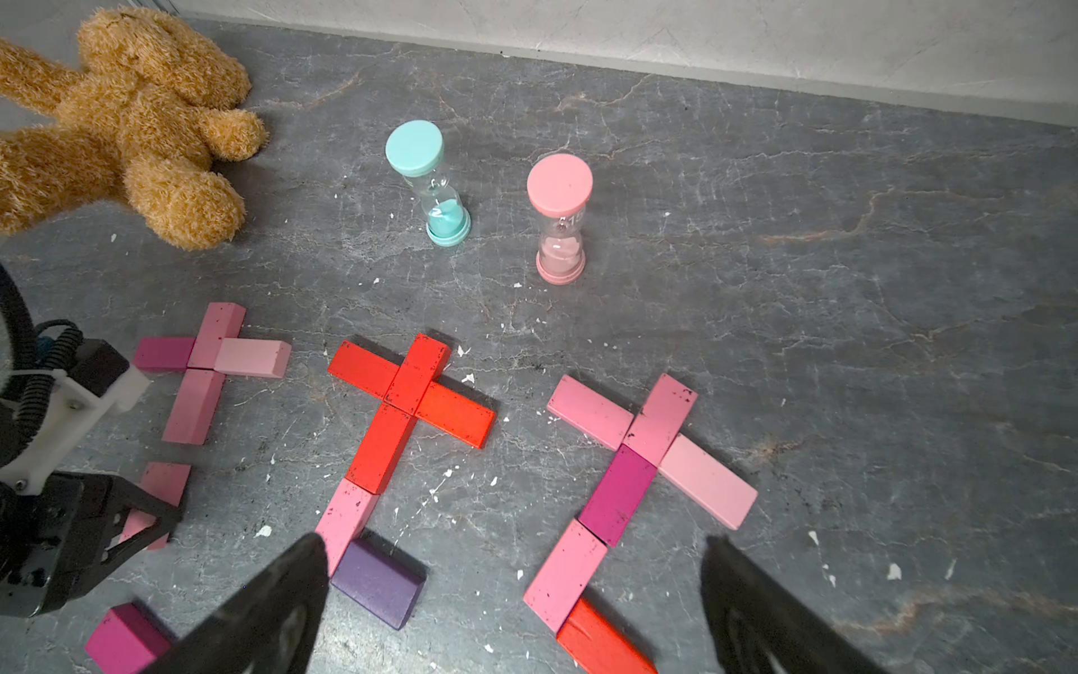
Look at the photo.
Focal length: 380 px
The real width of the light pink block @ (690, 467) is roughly 3.0 centimetres.
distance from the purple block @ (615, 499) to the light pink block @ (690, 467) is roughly 5.7 centimetres
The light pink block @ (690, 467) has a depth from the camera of 26.4 centimetres.
